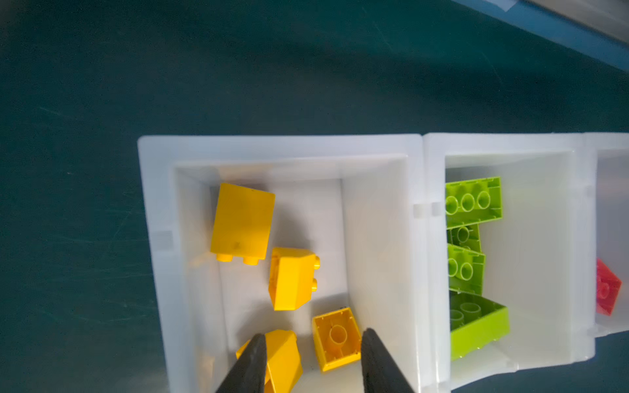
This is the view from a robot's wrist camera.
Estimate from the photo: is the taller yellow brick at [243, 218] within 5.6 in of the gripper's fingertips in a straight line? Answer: Yes
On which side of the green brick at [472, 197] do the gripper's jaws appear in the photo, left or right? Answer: Left
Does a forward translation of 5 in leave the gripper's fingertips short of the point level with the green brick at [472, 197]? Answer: No
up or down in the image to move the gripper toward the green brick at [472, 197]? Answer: Up
